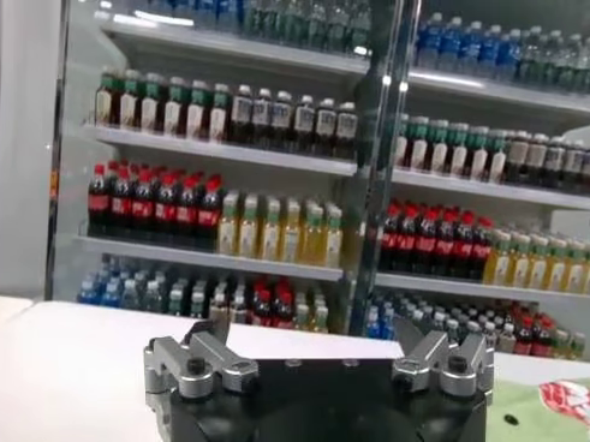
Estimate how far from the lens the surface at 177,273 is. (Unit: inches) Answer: 58.7 in
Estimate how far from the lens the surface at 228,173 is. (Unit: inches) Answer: 63.0 in
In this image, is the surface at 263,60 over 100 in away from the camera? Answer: Nope
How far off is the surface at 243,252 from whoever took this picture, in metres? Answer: 1.334 m
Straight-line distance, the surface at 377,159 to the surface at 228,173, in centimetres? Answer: 63.6 cm
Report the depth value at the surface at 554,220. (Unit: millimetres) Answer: 1762 mm
